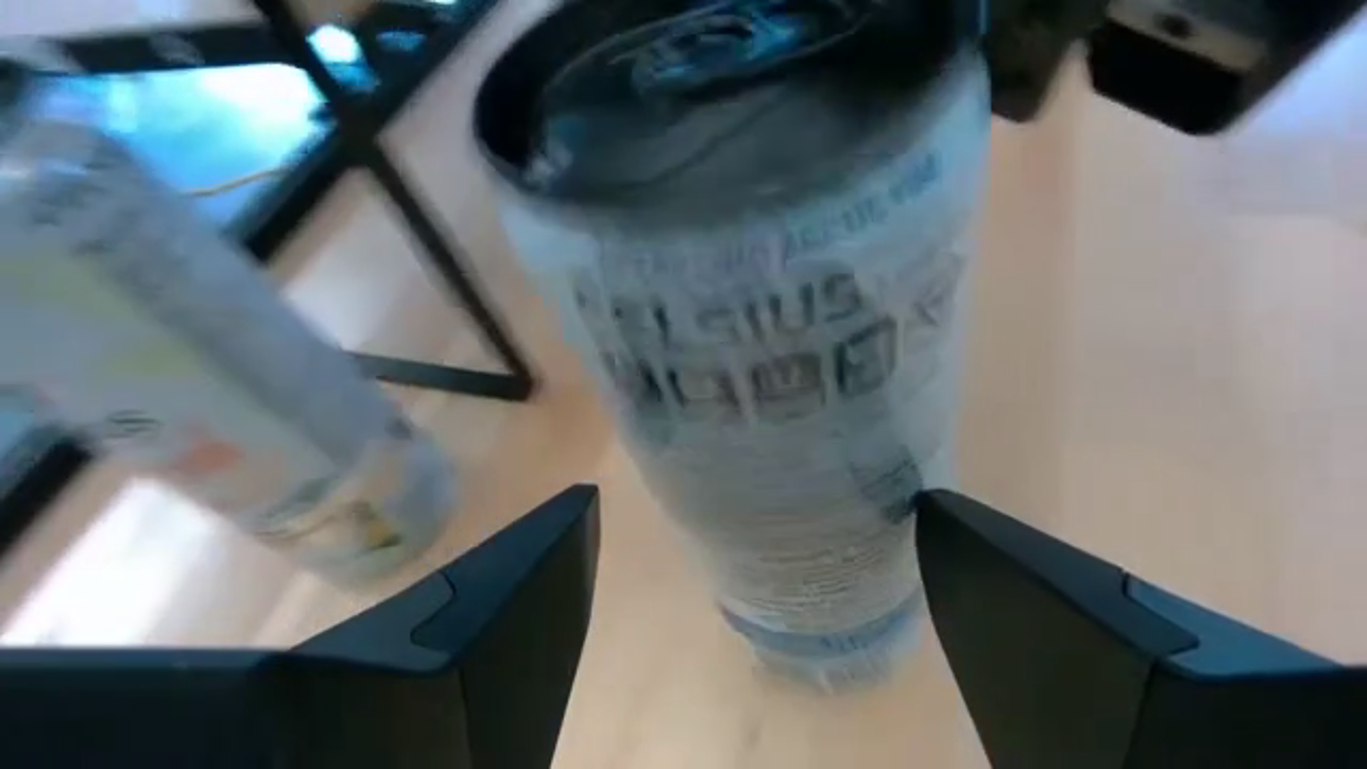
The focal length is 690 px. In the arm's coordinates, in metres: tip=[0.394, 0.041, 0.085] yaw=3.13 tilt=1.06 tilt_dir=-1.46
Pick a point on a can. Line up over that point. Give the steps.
Can: pixel (159, 349)
Where the gripper would land: (753, 512)
Gap right in the image ≈ -0.124 m
Gap up in the image ≈ 0.046 m
Image right, in the arm's axes = (cos(yaw), sin(yaw)) = (cos(3.13), sin(3.13)) = (-1.000, 0.012)
Image up, in the arm's axes = (-sin(yaw), cos(yaw)) = (-0.012, -1.000)
Move = gap right × image right + gap up × image up = -0.124 × (-1.000, 0.012) + 0.046 × (-0.012, -1.000) = (0.123, -0.047) m
Goal = tip + move = (0.394, 0.041) + (0.123, -0.047) = (0.517, -0.006) m
Distance to move = √(0.123² + (-0.047)²) = 0.132 m
Lined up before moving (within 0.02 m)? 0.132 ≥ 0.02, so no
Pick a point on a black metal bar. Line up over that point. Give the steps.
Black metal bar: pixel (357, 127)
Where the gripper would land: (753, 512)
Gap right in the image ≈ -0.090 m
Gap up in the image ≈ 0.107 m
Image right, in the arm's axes = (cos(yaw), sin(yaw)) = (cos(3.13), sin(3.13)) = (-1.000, 0.012)
Image up, in the arm's axes = (-sin(yaw), cos(yaw)) = (-0.012, -1.000)
Move = gap right × image right + gap up × image up = -0.090 × (-1.000, 0.012) + 0.107 × (-0.012, -1.000) = (0.089, -0.108) m
Goal = tip + move = (0.394, 0.041) + (0.089, -0.108) = (0.483, -0.067) m
Distance to move = √(0.089² + (-0.108)²) = 0.140 m
Lined up before moving (within 0.02 m)? 0.140 ≥ 0.02, so no
